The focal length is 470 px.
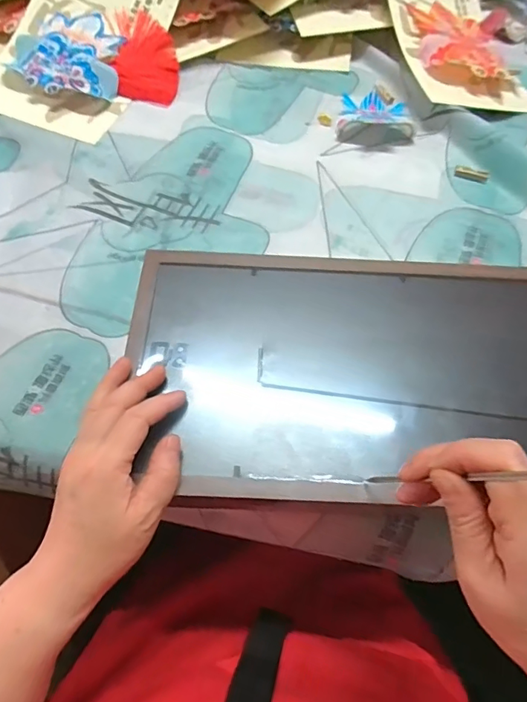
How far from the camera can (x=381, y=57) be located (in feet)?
2.005

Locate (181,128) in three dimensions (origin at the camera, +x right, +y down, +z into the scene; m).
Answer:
(-0.095, -0.257, 0.542)

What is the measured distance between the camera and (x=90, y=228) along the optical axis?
1.525 feet

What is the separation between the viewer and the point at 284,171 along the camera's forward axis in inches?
20.10

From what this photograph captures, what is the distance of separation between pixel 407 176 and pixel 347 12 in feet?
0.879

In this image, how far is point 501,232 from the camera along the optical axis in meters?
0.479

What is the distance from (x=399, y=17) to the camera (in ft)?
1.909

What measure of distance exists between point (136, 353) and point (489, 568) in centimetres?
25.9

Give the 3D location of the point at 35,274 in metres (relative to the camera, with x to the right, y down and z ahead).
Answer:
(-0.214, -0.072, 0.439)

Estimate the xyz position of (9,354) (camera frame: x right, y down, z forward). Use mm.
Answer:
(-214, 3, 395)

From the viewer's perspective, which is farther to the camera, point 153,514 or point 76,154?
point 76,154

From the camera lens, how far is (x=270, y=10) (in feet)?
2.005

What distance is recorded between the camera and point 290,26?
2.010ft

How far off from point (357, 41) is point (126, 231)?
426 millimetres

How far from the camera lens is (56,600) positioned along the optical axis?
0.262 meters

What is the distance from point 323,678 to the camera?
37.7 centimetres

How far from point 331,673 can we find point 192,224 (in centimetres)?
42.2

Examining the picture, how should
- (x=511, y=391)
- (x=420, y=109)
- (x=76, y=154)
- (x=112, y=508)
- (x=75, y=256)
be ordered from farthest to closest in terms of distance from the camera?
(x=420, y=109) → (x=76, y=154) → (x=75, y=256) → (x=511, y=391) → (x=112, y=508)

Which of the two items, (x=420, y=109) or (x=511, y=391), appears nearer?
(x=511, y=391)

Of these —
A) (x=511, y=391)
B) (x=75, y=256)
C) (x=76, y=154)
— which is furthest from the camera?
(x=76, y=154)

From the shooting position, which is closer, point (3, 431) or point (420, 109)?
point (3, 431)

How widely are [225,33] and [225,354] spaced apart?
494 millimetres

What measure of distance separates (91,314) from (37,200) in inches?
6.42
